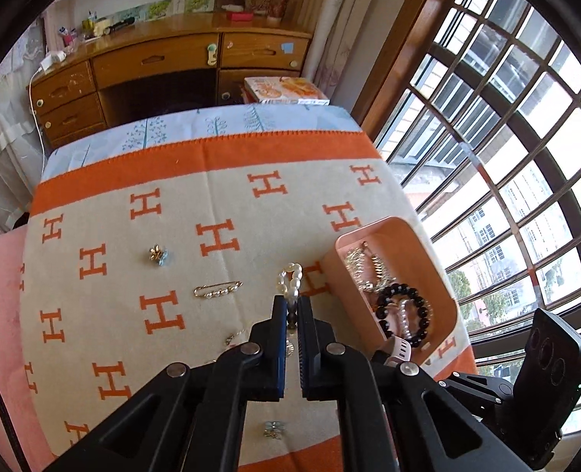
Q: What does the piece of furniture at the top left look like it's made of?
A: It looks like it's made of wood.
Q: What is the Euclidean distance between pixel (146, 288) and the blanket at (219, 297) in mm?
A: 87 millimeters.
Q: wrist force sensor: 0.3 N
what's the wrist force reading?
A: 0.3 N
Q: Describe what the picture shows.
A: A black gripper is over a patterned cloth with small jewelry pieces scattered on it and a box of beaded jewelry, with wooden furniture behind and a window with a metal grille on the right.
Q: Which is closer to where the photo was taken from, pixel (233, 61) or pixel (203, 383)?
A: Pixel (203, 383).
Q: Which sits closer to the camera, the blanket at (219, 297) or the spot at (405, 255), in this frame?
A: The blanket.
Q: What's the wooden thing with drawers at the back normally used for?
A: It's for storing things in the drawers and for working or setting things on top.
